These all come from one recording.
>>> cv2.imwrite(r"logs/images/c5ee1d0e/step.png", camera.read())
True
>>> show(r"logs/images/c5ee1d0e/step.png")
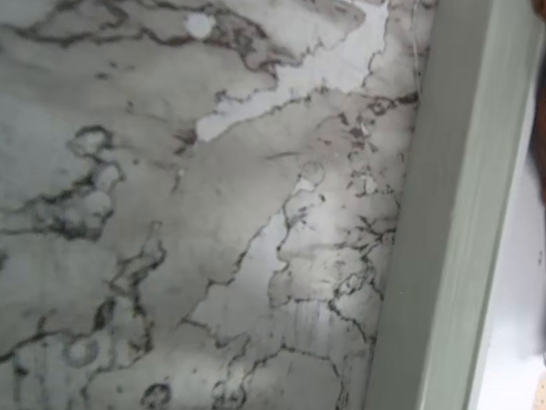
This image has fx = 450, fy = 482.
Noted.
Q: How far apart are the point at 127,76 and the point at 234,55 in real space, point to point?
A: 1.8 cm
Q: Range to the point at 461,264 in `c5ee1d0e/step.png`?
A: 8.3 cm
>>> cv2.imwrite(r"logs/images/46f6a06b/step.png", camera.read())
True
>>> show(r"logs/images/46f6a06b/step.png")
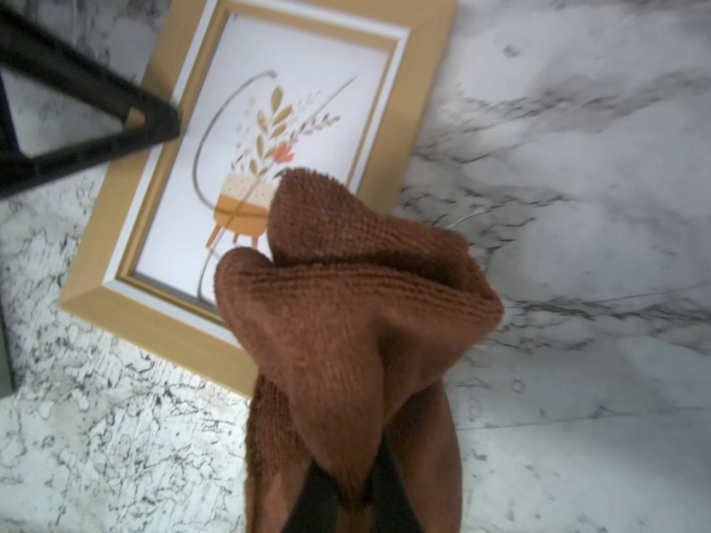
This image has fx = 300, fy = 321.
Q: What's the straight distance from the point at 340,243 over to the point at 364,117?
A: 10.4 cm
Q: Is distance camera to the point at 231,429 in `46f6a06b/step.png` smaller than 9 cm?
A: nope
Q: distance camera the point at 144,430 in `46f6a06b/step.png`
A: 16.2 cm
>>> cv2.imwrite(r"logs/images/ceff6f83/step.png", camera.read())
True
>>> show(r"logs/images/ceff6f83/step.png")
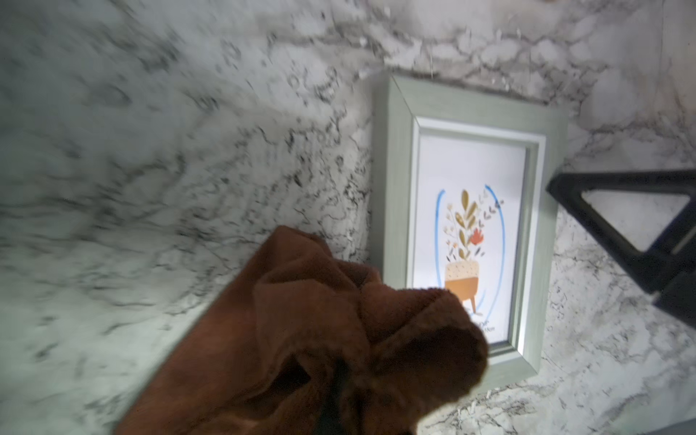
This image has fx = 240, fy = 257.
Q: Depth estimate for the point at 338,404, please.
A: 6.5 cm
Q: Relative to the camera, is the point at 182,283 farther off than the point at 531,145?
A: nope
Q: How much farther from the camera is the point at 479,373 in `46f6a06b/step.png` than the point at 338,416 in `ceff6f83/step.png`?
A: 8.2 cm
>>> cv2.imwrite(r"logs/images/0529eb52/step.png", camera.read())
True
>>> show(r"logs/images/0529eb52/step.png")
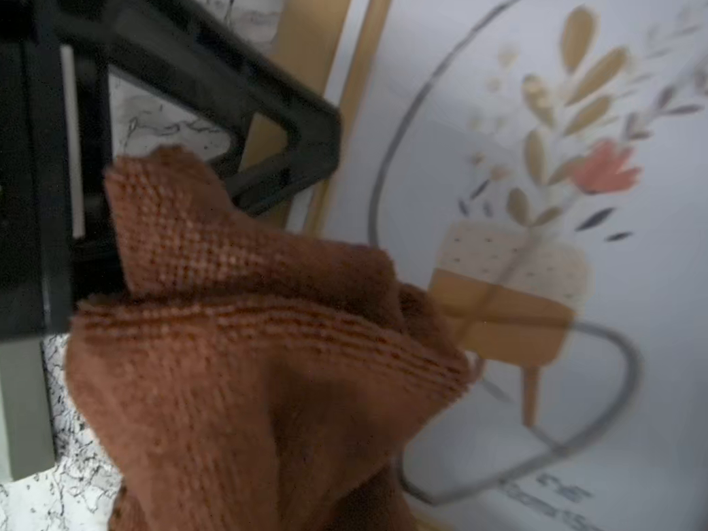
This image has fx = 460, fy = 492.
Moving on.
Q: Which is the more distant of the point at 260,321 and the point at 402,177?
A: the point at 402,177
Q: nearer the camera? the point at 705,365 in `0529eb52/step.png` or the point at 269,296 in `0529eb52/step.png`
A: the point at 269,296 in `0529eb52/step.png`
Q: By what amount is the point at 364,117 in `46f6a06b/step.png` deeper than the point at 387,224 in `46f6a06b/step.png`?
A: 7.7 cm
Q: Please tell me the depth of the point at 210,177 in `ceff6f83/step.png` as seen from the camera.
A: 12.5 cm
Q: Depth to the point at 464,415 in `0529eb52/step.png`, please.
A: 12.7 cm
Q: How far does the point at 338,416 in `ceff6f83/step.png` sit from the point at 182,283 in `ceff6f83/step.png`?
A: 10.9 cm
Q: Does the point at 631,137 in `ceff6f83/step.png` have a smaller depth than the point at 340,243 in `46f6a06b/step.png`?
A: nope
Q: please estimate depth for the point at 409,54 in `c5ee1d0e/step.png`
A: 9.5 cm
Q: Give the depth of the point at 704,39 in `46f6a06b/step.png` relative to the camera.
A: 14.2 cm
